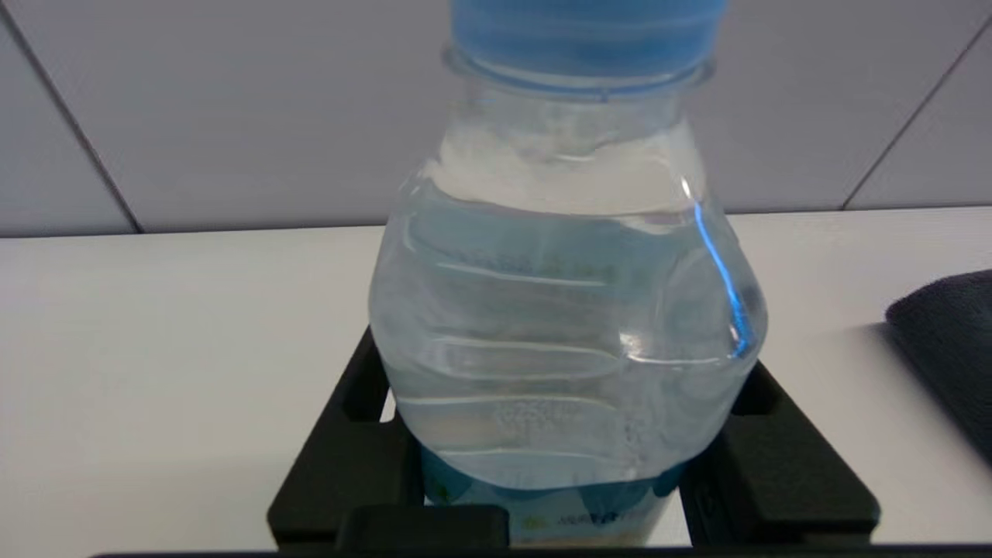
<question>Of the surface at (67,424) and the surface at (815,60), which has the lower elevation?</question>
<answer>The surface at (67,424)</answer>
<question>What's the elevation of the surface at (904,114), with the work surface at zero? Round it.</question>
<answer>7 centimetres</answer>
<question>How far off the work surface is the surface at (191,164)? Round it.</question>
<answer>4 centimetres</answer>
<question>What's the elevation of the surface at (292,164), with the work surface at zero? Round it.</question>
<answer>4 centimetres</answer>
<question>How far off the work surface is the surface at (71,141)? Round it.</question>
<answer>5 centimetres</answer>
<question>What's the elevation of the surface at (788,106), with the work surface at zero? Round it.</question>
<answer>8 centimetres</answer>
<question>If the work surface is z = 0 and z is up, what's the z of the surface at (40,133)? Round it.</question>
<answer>6 centimetres</answer>
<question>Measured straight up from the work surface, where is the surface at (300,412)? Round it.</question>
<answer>0 centimetres</answer>
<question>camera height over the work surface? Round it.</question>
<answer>19 centimetres</answer>
